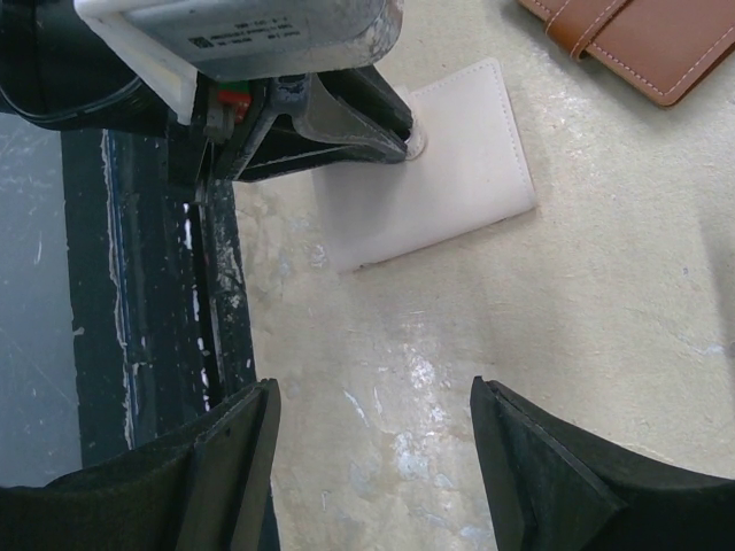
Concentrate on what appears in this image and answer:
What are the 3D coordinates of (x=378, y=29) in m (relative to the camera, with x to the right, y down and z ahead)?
(0.002, -0.048, 0.098)

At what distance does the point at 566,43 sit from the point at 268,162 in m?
0.138

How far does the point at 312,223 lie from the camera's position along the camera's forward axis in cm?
28.3

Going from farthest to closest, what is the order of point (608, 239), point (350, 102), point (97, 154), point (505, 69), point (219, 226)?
point (97, 154)
point (219, 226)
point (505, 69)
point (608, 239)
point (350, 102)

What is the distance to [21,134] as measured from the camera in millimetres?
395

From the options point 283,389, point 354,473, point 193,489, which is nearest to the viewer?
point 193,489

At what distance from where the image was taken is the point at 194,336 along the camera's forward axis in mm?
312

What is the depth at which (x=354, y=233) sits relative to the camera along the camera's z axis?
269 mm

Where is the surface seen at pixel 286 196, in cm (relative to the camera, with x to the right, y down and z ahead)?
(-4.7, -4.6, 29.2)

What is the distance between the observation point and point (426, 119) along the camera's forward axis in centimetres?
25.3

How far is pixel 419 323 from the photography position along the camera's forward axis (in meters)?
0.252

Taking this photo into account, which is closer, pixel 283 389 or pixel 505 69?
pixel 505 69

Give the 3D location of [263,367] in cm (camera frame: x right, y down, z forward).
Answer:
(-6.0, 5.4, 29.1)

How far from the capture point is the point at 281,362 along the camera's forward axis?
0.286 m

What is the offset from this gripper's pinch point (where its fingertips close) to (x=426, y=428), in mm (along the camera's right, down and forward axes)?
(27, 48, 98)

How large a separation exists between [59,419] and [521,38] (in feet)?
1.247

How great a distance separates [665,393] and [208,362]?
24.5cm

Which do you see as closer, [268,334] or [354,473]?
[354,473]

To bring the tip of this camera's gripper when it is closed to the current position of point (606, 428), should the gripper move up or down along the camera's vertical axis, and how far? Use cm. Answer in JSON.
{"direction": "down", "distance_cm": 3.8}

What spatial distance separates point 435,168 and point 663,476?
201 millimetres

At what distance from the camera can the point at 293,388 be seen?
0.281 meters

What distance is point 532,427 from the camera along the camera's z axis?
0.095 metres

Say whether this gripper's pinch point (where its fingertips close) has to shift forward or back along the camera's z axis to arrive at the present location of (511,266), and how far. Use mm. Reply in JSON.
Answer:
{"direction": "forward", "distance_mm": 86}

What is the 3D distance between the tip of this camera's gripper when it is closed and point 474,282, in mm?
108

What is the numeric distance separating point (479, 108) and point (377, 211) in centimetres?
7.2

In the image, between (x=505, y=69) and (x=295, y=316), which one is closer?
(x=505, y=69)
